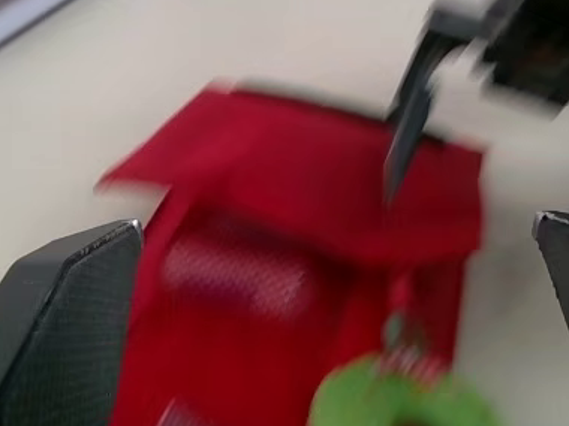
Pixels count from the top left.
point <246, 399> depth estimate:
238 millimeters.
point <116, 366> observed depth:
89 millimeters.
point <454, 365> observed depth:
252 millimeters.
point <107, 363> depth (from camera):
85 millimeters.
